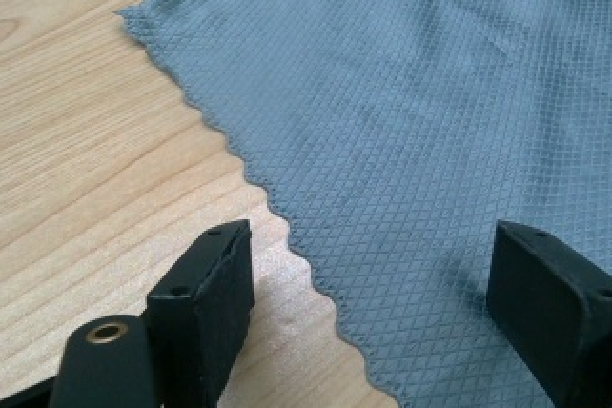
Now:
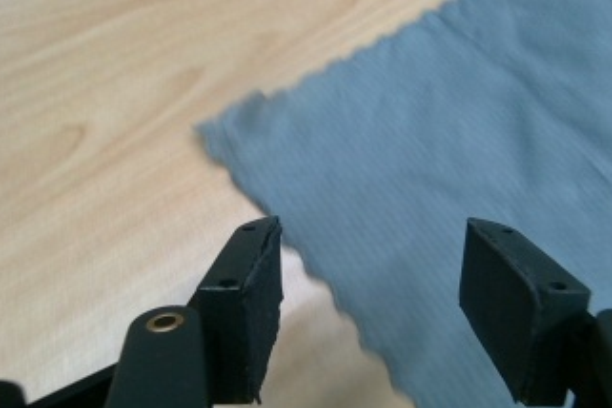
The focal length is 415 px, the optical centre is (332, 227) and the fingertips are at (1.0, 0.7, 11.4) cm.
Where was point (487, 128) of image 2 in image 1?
[394, 15]
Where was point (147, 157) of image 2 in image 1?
[73, 41]
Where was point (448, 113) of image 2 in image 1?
[359, 4]
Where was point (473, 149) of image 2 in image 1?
[380, 33]
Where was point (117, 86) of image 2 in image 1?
out of view
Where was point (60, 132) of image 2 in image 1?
out of view
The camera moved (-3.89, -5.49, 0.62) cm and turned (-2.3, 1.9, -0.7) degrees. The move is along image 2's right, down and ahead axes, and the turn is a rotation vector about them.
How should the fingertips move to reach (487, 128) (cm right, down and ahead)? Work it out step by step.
Match in image 1: (394, 15)
Lens distortion: small
Corrected for the turn = (394, 15) rotated by (2.3, -1.9, 0.7) degrees = (384, -5)
Disparity in y = -5 - 128 = -133 px
Pixels from centre = -5 - 227 = -232 px
Depth = (focal length · move down - pixels from centre · move ahead) / disparity = (415 · (-5.49) - (-232) · 0.62) / (-133) = (-2278.35 - (-143.84)) / (-133) = -2134.51 / (-133) = 16.0 cm
Right of the camera = (x - centre x) · depth / focal length = (487 - 332) · 16.0 / 415 = 6.0 cm
Down from the camera = (y - centre y) · depth / focal length = (128 - 227) · 16.0 / 415 = -3.8 cm
From the fingertips = (right, down, depth) - fingertips = (6.0, -3.8, 16.0) - (1.0, 0.7, 11.4) = (5.0, -4.5, 4.6) cm
Between the fingers? no
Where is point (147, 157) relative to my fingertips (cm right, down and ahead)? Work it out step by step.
Match in image 1: (73, 41)
Lens distortion: small
Corrected for the turn = (73, 41) rotated by (2.3, -1.9, 0.7) degrees = (51, 13)
Disparity in y = 13 - 157 = -144 px
Pixels from centre = 13 - 227 = -214 px
Depth = (focal length · move down - pixels from centre · move ahead) / disparity = (415 · (-5.49) - (-214) · 0.62) / (-144) = (-2278.35 - (-132.68)) / (-144) = -2145.67 / (-144) = 14.9 cm
Right of the camera = (x - centre x) · depth / focal length = (147 - 332) · 14.9 / 415 = -6.6 cm
Down from the camera = (y - centre y) · depth / focal length = (157 - 227) · 14.9 / 415 = -2.5 cm
From the fingertips = (right, down, depth) - fingertips = (-6.6, -2.5, 14.9) - (1.0, 0.7, 11.4) = (-7.6, -3.2, 3.5) cm
Between the fingers? no
